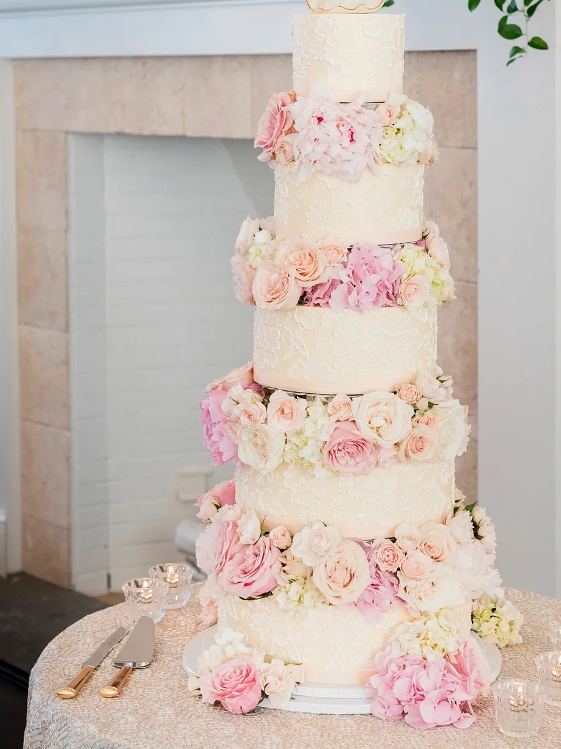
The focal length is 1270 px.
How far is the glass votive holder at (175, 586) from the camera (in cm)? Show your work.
Edges: (170, 563), (170, 609)
True span parallel to the image plane ≈ 8.3 cm
Span in the image = 609 - 563 = 46 px
Depth = focal length × true span / span in the image = 1270 × 8.3 / 46 = 229.2 cm
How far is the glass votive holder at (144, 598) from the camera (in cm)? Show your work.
Edges: (156, 579), (156, 623)
True span parallel to the image plane ≈ 7.8 cm
Span in the image = 623 - 579 = 44 px
Depth = focal length × true span / span in the image = 1270 × 7.8 / 44 = 225.1 cm
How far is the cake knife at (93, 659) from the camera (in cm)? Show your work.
Edges: (126, 628), (62, 699)
True span parallel to the image plane ≈ 14.9 cm
Span in the image = √((126 - 62)² + (699 - 628)²) = 96 px
Depth = focal length × true span / span in the image = 1270 × 14.9 / 96 = 197.1 cm
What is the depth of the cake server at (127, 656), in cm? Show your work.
Edges: (152, 619), (105, 698)
True span parallel to the image plane ≈ 14.6 cm
Span in the image = √((152 - 105)² + (698 - 619)²) = 92 px
Depth = focal length × true span / span in the image = 1270 × 14.6 / 92 = 201.5 cm
